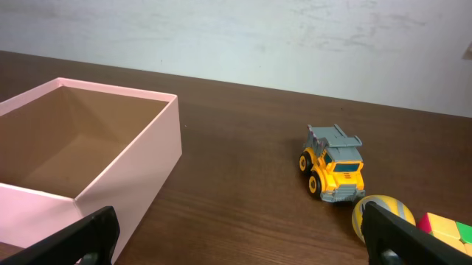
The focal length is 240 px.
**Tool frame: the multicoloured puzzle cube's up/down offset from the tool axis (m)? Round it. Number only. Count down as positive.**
0.11

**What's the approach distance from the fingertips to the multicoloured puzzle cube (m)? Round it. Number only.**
0.10

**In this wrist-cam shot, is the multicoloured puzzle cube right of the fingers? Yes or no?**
Yes.

